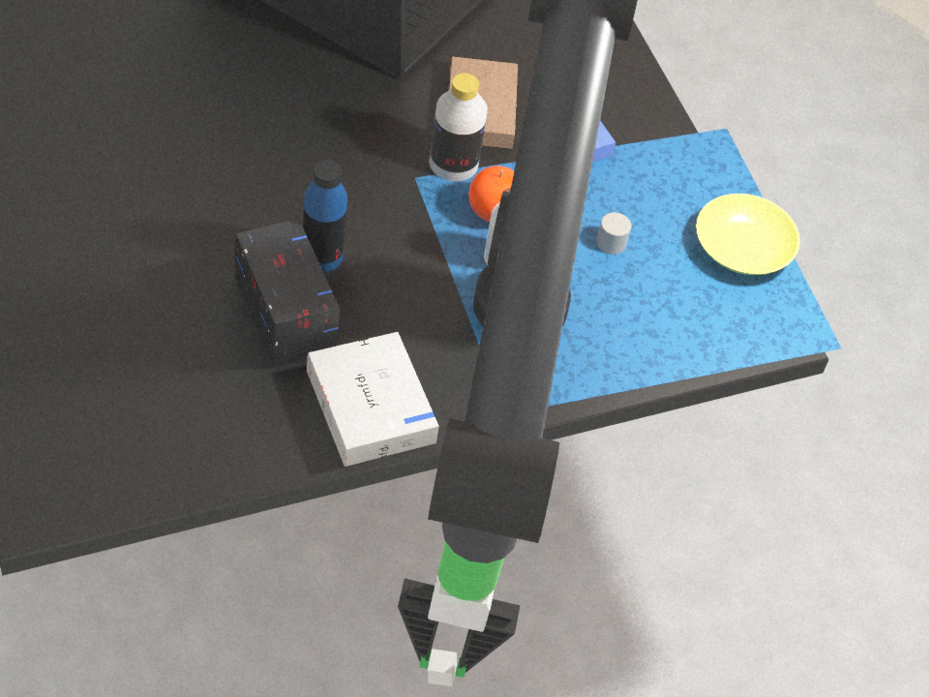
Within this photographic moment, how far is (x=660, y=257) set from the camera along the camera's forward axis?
2107 mm

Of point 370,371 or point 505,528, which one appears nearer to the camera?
point 505,528

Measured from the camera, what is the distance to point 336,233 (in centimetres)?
199.6

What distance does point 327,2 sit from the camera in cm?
220.3

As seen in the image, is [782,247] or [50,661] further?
[50,661]

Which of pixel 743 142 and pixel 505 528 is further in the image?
pixel 743 142

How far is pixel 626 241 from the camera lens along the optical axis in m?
2.10

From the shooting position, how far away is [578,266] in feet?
6.84

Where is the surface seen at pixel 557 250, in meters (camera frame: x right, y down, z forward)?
(0.074, -0.078, 1.452)

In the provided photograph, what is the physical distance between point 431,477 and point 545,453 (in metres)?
1.37

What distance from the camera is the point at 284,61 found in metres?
2.23

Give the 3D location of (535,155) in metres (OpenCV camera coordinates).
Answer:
(0.057, -0.155, 1.478)

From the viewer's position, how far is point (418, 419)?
189.5cm

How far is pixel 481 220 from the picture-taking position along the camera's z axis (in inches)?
83.14

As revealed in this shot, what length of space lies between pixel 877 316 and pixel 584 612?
0.78 m

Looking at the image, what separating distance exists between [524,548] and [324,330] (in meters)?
0.85

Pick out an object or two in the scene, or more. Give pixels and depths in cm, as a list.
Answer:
- bottle (326,214): 196.4 cm
- block (441,667): 162.3 cm

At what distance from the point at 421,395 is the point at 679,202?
445mm
